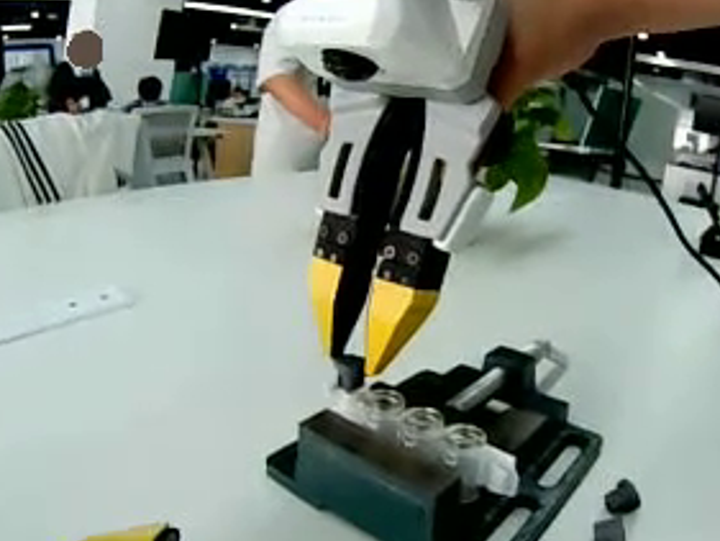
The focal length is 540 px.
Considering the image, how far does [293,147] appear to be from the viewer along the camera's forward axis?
1.702 meters

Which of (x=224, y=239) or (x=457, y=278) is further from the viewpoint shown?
(x=224, y=239)

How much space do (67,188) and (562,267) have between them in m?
0.959

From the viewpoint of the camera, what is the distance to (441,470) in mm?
211

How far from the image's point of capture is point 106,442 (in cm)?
28.8

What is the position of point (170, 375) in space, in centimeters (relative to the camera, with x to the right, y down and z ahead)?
(-13.9, 7.2, 36.9)

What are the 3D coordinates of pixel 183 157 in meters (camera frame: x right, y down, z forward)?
(-1.137, -0.710, 3.265)

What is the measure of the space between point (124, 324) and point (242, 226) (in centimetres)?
37.9

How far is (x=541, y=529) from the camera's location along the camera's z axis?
22.7cm

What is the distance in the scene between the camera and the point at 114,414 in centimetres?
31.7

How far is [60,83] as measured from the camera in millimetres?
3533

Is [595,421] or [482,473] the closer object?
[482,473]

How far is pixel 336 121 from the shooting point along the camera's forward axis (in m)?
0.257

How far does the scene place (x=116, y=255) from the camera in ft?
2.131

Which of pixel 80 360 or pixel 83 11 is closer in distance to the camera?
pixel 80 360

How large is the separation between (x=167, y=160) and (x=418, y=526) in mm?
3303

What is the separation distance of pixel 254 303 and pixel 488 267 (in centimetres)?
30.8

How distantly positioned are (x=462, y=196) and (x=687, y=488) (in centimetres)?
21.6

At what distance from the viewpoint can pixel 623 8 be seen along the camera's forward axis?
0.213 metres

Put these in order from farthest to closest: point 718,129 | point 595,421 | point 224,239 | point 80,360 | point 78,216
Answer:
point 718,129 → point 78,216 → point 224,239 → point 80,360 → point 595,421

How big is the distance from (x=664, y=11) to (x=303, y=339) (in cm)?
34.8

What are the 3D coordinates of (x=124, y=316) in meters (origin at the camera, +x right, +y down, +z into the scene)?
(-0.219, 0.038, 0.466)

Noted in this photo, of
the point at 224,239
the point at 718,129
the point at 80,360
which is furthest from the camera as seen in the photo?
the point at 718,129
